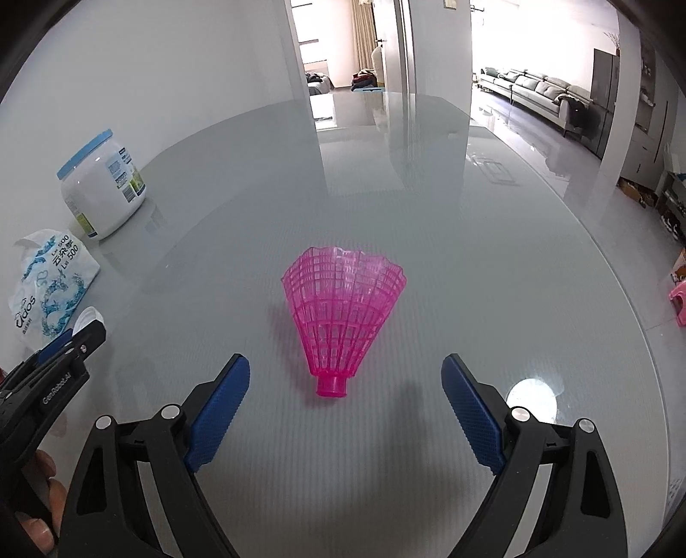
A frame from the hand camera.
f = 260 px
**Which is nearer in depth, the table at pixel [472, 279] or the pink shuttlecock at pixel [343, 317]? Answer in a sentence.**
In this photo, of the table at pixel [472, 279] and the pink shuttlecock at pixel [343, 317], the one closer to the camera is the pink shuttlecock.

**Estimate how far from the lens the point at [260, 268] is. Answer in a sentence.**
The distance between the lens and the point at [260, 268] is 19.4 cm.

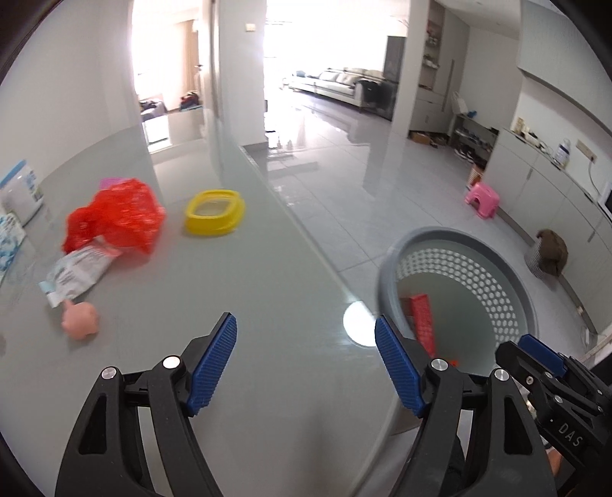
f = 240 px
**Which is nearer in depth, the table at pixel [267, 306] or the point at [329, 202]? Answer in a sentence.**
In this photo, of the table at pixel [267, 306] and the point at [329, 202], the one closer to the camera is the table at pixel [267, 306].

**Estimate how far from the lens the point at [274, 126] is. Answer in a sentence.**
The distance between the lens and the point at [274, 126] is 286.1 cm.

